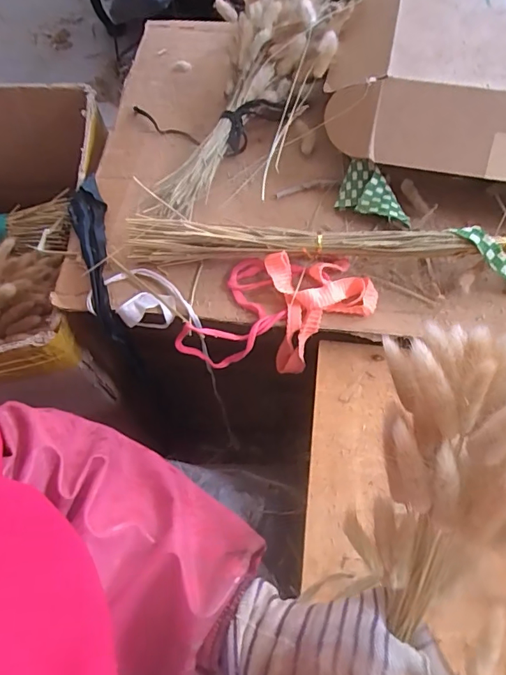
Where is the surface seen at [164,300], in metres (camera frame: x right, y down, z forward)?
(-0.083, -0.036, 0.437)

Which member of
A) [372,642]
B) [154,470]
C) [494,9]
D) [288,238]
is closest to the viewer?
[372,642]

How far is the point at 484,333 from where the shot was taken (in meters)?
0.245

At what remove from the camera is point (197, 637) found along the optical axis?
255 mm

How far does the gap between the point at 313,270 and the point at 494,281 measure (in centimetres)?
17.2

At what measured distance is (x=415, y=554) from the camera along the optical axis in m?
0.259

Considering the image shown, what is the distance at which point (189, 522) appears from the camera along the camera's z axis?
32.6 cm

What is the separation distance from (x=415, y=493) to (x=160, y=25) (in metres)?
0.729

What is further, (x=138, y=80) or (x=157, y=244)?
(x=138, y=80)

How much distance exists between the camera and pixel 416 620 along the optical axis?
10.05 inches

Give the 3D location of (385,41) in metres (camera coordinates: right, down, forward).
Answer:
(0.142, -0.319, 0.494)

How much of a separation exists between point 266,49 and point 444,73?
7.71 inches

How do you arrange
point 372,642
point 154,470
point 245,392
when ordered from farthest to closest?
point 245,392
point 154,470
point 372,642

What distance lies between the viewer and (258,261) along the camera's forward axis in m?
0.453

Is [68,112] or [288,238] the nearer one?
[288,238]

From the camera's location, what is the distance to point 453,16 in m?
0.481

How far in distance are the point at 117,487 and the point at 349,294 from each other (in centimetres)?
25.7

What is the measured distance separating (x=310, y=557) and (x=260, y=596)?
10.6cm

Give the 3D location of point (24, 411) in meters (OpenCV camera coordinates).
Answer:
(-0.153, 0.049, 0.311)

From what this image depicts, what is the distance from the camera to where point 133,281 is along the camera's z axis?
0.453 metres

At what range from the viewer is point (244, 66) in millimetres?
513

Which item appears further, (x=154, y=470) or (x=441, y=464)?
(x=154, y=470)

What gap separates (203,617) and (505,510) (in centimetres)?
16.4
